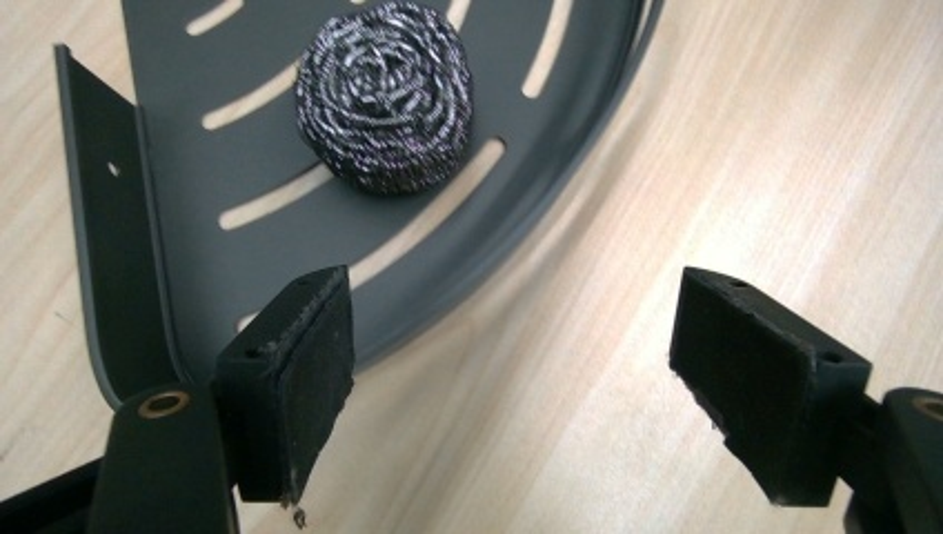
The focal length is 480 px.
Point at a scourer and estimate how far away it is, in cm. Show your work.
Position in the image: (383, 99)
Endpoints: (296, 97), (472, 97)
Size in the image = 472 - 296 = 176 px
True size ~ 5.4 cm
Depth = focal length * true size / size in the image = 480 * 5.4 / 176 = 14.7 cm
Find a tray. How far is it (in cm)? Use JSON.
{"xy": [176, 143], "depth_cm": 18.2}
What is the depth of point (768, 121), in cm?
19.0
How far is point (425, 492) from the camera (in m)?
0.163
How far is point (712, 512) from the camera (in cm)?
16.5
